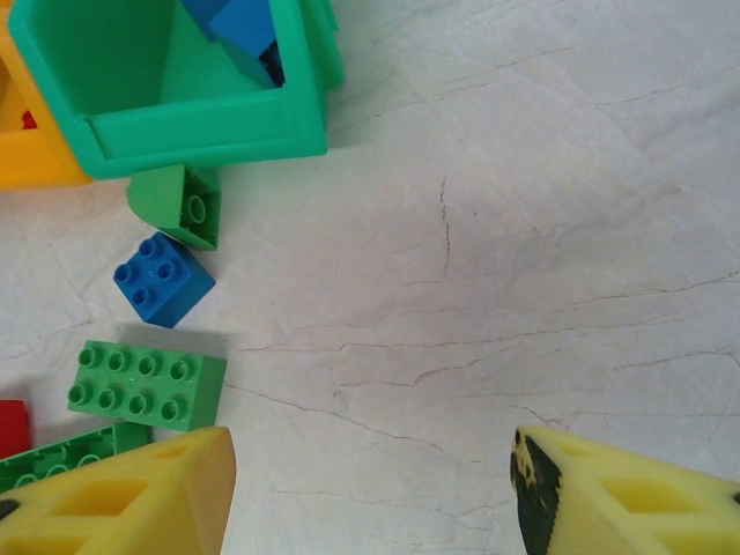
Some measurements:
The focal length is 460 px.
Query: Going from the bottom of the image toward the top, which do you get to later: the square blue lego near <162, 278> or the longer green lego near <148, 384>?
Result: the square blue lego
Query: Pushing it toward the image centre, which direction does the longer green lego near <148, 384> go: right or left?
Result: right
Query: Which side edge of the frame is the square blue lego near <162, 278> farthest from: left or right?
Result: right
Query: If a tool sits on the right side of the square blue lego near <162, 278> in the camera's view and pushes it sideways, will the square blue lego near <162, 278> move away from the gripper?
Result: yes
